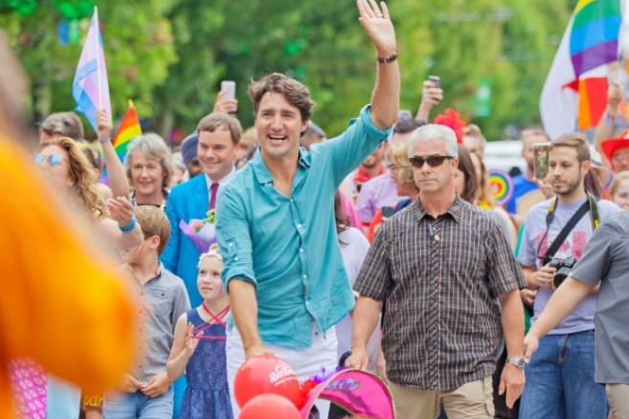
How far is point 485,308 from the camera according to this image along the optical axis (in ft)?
44.7

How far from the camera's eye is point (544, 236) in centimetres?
1631

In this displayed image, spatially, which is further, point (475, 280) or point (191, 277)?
point (191, 277)

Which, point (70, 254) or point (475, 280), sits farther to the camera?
point (475, 280)

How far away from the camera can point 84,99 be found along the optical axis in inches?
791

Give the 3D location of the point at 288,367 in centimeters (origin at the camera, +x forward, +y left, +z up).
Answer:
(1064, 10, -62)

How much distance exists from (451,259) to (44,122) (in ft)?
16.6

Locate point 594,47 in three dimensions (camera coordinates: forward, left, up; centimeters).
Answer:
(2409, -247, 143)

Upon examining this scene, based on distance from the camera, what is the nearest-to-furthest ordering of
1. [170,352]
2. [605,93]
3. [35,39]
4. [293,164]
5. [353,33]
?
[293,164] → [170,352] → [605,93] → [35,39] → [353,33]

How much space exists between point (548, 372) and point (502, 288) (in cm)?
225

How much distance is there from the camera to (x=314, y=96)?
6510cm

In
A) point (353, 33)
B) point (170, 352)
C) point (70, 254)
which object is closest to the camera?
point (70, 254)

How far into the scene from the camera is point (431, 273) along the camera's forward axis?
13.6m

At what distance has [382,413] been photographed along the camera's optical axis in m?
11.4

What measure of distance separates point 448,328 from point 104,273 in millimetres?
8708

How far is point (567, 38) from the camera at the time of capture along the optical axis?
24.3 metres

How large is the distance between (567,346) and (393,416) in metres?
4.38

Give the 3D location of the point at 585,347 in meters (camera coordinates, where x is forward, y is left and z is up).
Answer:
(15.58, -1.55, -0.79)

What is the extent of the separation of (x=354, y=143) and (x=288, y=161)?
0.32 m

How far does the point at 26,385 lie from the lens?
11950 millimetres

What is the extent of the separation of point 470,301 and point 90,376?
28.9ft

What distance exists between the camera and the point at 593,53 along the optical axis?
2409 centimetres

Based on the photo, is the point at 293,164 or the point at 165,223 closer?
the point at 293,164
